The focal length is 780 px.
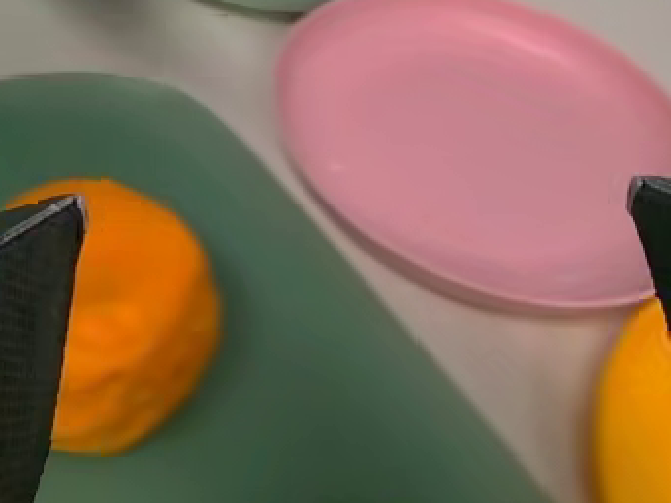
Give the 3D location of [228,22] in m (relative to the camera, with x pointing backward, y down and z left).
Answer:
(-0.371, -0.112, 0.052)

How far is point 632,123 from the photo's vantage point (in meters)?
0.374

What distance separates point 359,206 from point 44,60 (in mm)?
150

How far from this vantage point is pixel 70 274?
0.095m

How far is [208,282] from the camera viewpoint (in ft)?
0.705

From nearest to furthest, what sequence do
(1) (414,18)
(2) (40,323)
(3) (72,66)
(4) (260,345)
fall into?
(2) (40,323) < (4) (260,345) < (3) (72,66) < (1) (414,18)

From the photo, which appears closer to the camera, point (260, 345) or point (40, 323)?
point (40, 323)

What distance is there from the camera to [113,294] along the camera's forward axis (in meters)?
0.194

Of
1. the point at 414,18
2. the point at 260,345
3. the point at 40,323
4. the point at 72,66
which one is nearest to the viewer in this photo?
the point at 40,323

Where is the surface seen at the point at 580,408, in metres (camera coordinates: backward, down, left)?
(-0.276, 0.052, -0.082)

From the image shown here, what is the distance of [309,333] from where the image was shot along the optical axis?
267 mm

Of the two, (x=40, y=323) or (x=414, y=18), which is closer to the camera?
(x=40, y=323)

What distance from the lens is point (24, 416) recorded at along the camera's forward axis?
3.13 inches

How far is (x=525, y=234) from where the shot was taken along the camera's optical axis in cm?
31.9

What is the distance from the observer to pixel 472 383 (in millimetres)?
272

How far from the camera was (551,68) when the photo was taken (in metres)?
0.395

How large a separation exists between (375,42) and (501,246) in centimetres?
13.2

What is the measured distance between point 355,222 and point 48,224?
20.9 cm

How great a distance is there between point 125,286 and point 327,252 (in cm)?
10.8

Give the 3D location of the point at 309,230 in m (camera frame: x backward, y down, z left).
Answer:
(-0.296, -0.008, 0.010)

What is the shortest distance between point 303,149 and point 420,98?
0.075 meters

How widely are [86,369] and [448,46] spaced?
0.897 feet

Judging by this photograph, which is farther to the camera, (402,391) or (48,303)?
(402,391)
